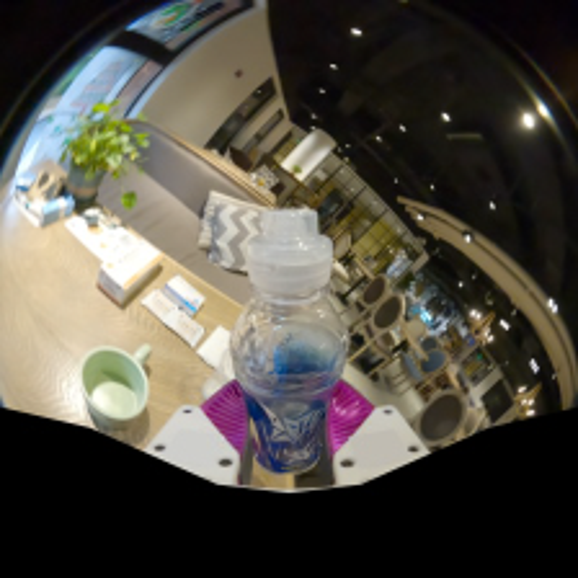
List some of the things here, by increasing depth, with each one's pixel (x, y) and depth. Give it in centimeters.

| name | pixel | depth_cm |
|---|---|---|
| white tissue box | [119, 279] | 33.1 |
| gray chevron pillow | [233, 225] | 118.8 |
| round chair | [439, 421] | 121.5 |
| gray sofa | [174, 184] | 123.4 |
| round chair | [390, 310] | 238.6 |
| round chair | [378, 287] | 286.2 |
| round chair | [434, 362] | 291.0 |
| round chair | [408, 362] | 306.0 |
| round chair | [416, 328] | 317.5 |
| round chair | [429, 341] | 334.1 |
| round chair | [341, 246] | 385.4 |
| white lamp shade | [316, 145] | 432.7 |

